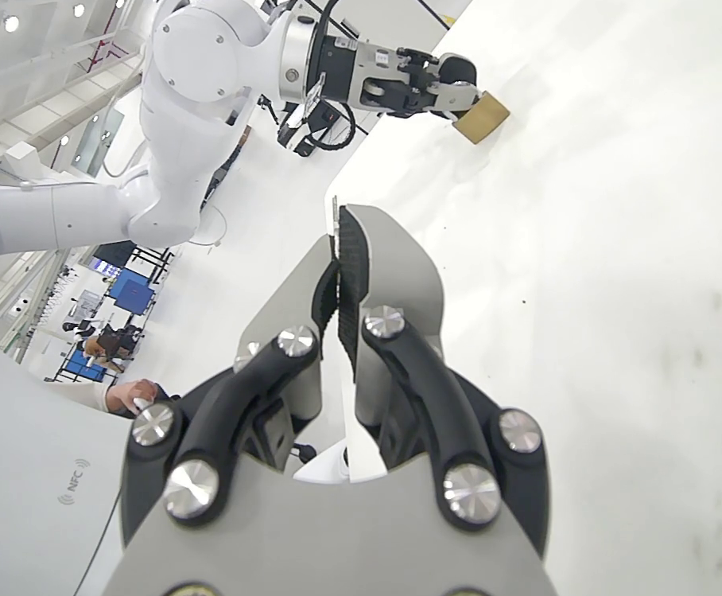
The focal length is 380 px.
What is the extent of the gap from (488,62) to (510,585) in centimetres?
49.8

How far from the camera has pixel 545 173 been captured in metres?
0.29

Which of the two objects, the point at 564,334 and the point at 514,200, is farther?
the point at 514,200

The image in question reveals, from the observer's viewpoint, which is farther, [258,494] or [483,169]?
[483,169]

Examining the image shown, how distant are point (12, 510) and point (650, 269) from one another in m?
0.47

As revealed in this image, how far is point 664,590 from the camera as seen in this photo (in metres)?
0.16

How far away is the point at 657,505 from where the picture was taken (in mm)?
176

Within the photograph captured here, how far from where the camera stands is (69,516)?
304mm

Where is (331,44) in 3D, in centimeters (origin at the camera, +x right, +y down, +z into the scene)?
(-2.1, -22.3, 29.8)

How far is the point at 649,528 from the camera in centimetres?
17.6

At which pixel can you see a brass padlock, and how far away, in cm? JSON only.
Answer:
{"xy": [482, 119], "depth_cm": 35.4}

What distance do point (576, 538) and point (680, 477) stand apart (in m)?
0.05

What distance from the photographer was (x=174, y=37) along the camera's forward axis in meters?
0.26

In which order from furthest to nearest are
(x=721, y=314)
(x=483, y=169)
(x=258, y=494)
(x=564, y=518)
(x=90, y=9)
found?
1. (x=90, y=9)
2. (x=483, y=169)
3. (x=564, y=518)
4. (x=721, y=314)
5. (x=258, y=494)

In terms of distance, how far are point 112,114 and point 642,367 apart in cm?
611.1

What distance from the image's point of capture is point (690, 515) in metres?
0.17

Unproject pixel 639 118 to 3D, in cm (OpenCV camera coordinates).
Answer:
(18.6, -11.8, 24.5)

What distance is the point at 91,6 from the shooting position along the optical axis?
13.143 ft
